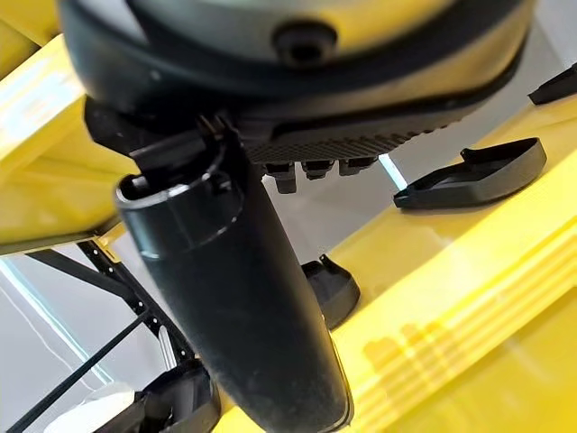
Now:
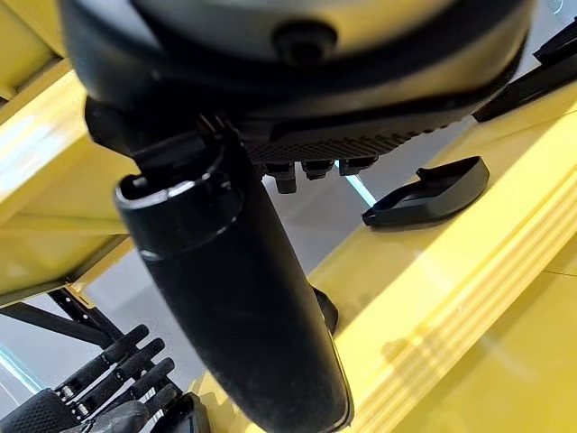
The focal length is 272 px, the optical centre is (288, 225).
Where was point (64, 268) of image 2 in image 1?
[93, 221]
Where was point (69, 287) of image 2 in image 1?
[97, 240]
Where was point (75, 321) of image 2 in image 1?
[100, 273]
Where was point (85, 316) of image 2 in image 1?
[110, 269]
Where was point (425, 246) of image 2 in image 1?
[458, 234]
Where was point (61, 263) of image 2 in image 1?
[89, 216]
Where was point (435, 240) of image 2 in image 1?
[471, 229]
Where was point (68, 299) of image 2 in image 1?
[95, 252]
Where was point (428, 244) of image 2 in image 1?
[462, 233]
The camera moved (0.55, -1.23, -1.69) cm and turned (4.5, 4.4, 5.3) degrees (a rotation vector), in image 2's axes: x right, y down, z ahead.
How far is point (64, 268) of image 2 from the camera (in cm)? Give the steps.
In image 1: (93, 221)
Lens distortion: small
Without the rotation = (93, 221) rotated by (-4.5, -4.4, -5.3) degrees = (60, 263)
Shift in y = 263 - 268 = -5 px, too small to triangulate
Depth by eye ≈ 53.5 cm
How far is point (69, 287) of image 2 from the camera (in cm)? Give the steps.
In image 1: (97, 240)
Lens distortion: small
Without the rotation = (97, 240) rotated by (-4.5, -4.4, -5.3) degrees = (65, 283)
Shift in x = 65 - 69 = -4 px, too small to triangulate
Depth by eye ≈ 57.5 cm
